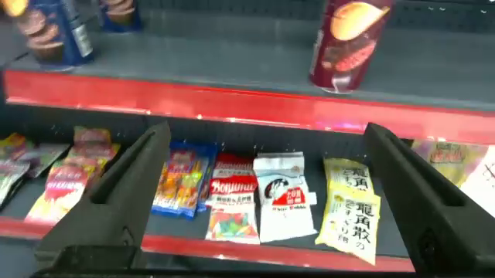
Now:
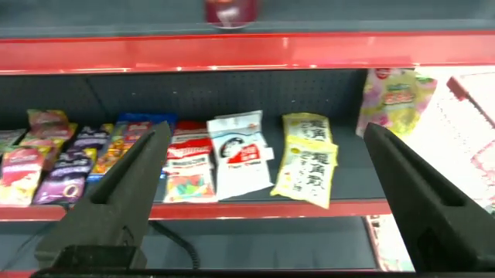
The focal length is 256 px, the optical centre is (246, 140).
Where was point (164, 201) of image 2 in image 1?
[206, 237]
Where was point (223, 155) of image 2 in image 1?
[268, 196]
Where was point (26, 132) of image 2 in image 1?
[70, 148]
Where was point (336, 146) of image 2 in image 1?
[379, 197]
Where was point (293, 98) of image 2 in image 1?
[337, 144]
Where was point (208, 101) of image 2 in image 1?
[252, 138]
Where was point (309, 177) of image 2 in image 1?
[355, 229]
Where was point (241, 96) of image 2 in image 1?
[286, 137]
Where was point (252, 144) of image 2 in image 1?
[297, 188]
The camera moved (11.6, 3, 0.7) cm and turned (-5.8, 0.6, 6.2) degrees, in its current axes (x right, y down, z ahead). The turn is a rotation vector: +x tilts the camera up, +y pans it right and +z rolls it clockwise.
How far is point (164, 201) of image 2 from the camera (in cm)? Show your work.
In image 1: (206, 237)
Lens distortion: small
With the camera's turn undone = (206, 237) rotated by (5.8, -0.6, -6.2) degrees = (214, 212)
Disparity in x = 214 − 164 = 50 px
Pixels from centre = 214 − 246 = -32 px
Depth = (focal length × move right − pixels from centre × move ahead) ÷ disparity = (256 × 11.6 − (-32) × 0.7) ÷ 50 = (2969.6 − (-22.4)) ÷ 50 = 2992 ÷ 50 = 59.8 cm
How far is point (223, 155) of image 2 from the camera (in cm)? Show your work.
In image 1: (268, 196)
Lens distortion: small
With the camera's turn undone = (268, 196) rotated by (5.8, -0.6, -6.2) degrees = (269, 167)
Disparity in x = 269 − 223 = 46 px
Pixels from centre = 269 − 246 = 23 px
Depth = (focal length × move right − pixels from centre × move ahead) ÷ disparity = (256 × 11.6 − 23 × 0.7) ÷ 46 = (2969.6 − 16.1) ÷ 46 = 2953.5 ÷ 46 = 64.2 cm
